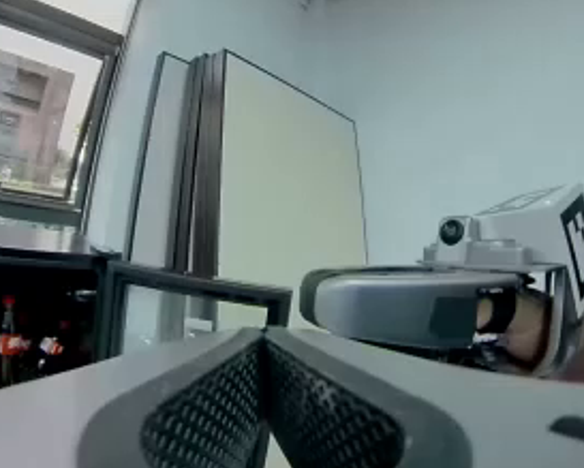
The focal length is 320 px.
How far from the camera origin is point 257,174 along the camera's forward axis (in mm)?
1078

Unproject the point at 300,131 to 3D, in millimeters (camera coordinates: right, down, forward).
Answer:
(39, -419, 1275)

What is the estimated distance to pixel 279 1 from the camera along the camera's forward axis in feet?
5.242

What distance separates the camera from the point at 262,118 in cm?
111.8

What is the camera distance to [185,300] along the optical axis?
0.627 metres

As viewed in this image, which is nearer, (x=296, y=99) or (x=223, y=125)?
(x=223, y=125)

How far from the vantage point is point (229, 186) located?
0.987 m

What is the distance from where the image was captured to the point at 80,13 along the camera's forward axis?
1061mm

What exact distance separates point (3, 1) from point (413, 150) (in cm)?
193.7

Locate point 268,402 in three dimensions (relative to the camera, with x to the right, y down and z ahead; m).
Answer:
(-0.007, 0.059, 0.108)

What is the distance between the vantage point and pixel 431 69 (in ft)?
4.482

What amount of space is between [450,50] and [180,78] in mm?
1248

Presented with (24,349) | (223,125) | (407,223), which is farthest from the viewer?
(407,223)

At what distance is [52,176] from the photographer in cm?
119.6

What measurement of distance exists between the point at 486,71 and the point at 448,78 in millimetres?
177

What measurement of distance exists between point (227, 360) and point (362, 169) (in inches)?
62.46

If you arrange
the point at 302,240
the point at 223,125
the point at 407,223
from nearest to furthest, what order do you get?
the point at 223,125 → the point at 302,240 → the point at 407,223

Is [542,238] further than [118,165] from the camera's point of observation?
No

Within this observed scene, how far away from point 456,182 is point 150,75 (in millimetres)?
1366

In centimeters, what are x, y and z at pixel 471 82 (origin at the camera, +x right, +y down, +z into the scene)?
(81.9, -65.0, 125.5)

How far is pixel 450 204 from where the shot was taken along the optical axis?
4.357ft

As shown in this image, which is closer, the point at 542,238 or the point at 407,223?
the point at 542,238

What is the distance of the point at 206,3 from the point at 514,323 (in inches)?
65.39
